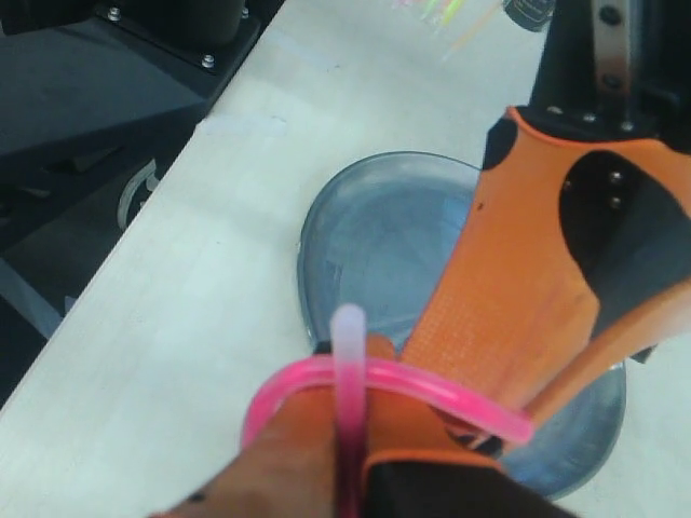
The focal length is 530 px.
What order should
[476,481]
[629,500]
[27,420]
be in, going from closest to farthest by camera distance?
[476,481]
[27,420]
[629,500]

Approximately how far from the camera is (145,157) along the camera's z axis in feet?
1.23

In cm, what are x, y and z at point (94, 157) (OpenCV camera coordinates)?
(-16.7, -5.2, 35.8)

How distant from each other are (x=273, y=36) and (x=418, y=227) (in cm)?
22.8

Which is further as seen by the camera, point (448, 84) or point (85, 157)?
point (448, 84)

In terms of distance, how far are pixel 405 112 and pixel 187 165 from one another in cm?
22.5

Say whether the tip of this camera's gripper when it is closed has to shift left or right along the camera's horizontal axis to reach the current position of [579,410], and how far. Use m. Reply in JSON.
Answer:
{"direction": "right", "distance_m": 0.159}

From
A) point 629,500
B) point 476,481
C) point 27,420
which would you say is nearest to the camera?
point 476,481

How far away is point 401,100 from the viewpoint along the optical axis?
1.685 feet

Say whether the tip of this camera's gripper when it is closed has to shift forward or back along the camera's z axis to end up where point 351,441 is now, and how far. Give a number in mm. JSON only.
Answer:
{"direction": "back", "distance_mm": 34}

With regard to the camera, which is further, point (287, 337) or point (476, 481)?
point (287, 337)

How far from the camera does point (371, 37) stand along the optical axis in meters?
0.56

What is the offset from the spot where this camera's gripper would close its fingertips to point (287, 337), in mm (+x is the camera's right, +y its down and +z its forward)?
(-36, 29, 209)

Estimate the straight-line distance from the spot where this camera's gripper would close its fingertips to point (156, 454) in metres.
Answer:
0.19

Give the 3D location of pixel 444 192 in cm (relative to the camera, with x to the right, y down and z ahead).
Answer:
(8.4, -3.6, 44.9)

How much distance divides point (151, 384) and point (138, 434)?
0.084 feet

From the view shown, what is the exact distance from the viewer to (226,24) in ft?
1.29

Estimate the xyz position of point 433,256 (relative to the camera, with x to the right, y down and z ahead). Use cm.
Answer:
(6.8, 1.6, 40.4)

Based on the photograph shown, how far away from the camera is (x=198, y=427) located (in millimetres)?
282

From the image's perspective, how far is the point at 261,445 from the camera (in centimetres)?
7.6

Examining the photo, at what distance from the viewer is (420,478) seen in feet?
0.21

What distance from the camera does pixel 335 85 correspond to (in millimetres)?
486

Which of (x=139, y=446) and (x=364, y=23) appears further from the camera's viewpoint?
(x=364, y=23)

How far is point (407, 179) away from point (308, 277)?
14.0 cm

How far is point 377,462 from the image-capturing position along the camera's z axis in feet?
0.23

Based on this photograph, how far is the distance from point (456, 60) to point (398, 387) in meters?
0.57

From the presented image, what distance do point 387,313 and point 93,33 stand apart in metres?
0.29
